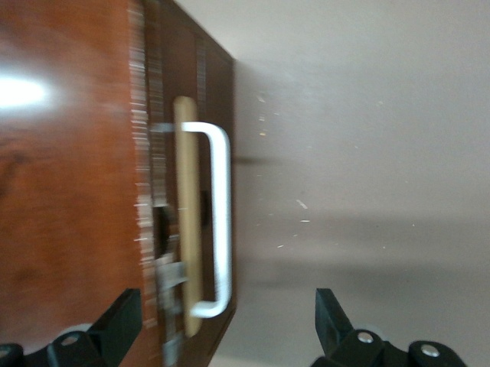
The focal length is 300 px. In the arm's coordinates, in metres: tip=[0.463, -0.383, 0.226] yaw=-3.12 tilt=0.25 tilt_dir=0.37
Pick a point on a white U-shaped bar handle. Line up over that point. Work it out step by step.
White U-shaped bar handle: at (204, 309)
Where the gripper would land: (281, 203)
Gap right in the picture ≈ -0.043 m
Gap up in the picture ≈ -0.053 m
Picture right, in the arm's axes = (cos(yaw), sin(yaw)) = (cos(-3.12), sin(-3.12)) = (-1.000, -0.022)
Picture up, in the arm's axes = (-sin(yaw), cos(yaw)) = (0.022, -1.000)
Move = gap right × picture right + gap up × picture up = -0.043 × (-1.000, -0.022) + (-0.053) × (0.022, -1.000) = (0.042, 0.054) m
Goal = tip + move = (0.463, -0.383) + (0.042, 0.054) = (0.505, -0.329) m
Length of the move = √(0.042² + 0.054²) = 0.068 m
Already lined up (within 0.02 m)? 0.068 ≥ 0.02, so no
